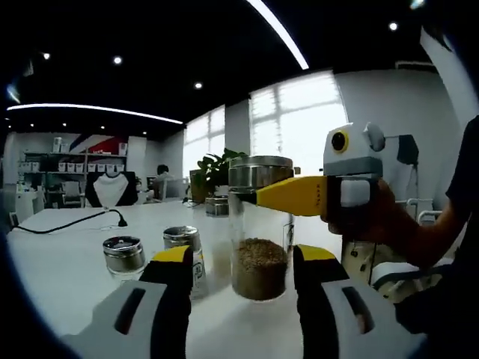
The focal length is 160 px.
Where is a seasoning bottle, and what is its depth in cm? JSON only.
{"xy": [260, 231], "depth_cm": 10.2}
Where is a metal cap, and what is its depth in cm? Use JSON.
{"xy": [277, 161], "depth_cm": 10.5}
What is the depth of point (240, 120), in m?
2.95
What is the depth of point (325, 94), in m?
2.00
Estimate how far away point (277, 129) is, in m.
2.54
